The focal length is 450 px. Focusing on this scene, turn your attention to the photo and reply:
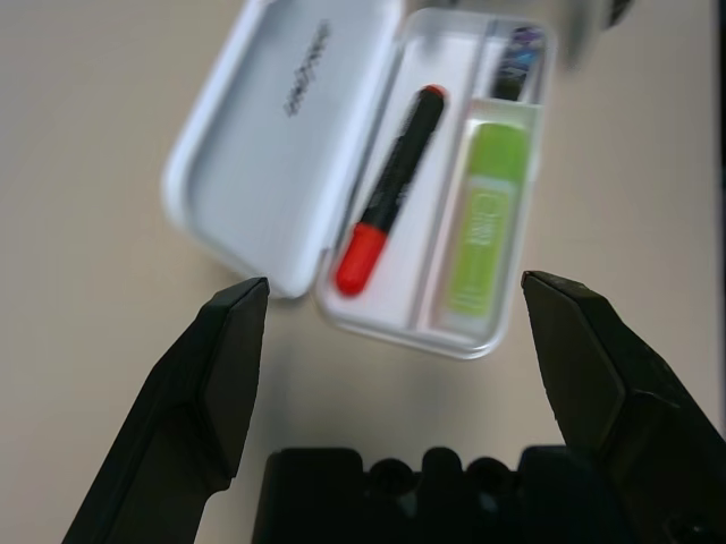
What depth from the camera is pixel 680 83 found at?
25.3 cm

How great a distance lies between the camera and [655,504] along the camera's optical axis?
0.074m

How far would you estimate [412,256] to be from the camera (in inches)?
8.53

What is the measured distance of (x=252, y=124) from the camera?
163 millimetres

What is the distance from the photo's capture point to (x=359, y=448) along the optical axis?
18.8 cm

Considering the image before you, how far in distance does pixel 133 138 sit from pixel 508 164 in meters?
0.209

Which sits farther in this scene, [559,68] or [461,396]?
[559,68]

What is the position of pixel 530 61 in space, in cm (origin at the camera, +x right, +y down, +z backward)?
(9.5, -12.1, -25.6)

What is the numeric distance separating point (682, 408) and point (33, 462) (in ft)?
0.777

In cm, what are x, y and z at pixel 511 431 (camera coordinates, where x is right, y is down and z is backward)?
(6.2, 6.6, -18.7)

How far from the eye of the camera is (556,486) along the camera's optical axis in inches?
2.40

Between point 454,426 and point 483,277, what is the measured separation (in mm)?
69

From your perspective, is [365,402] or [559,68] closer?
[365,402]

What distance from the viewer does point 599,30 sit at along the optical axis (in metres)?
0.271

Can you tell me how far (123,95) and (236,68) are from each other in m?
0.165

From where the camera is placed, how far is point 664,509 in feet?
0.237

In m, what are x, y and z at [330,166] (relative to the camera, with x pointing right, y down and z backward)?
(-0.016, -0.053, -0.221)

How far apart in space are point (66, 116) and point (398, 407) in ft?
0.835

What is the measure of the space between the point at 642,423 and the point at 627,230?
6.72 inches

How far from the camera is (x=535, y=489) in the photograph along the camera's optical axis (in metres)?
0.062
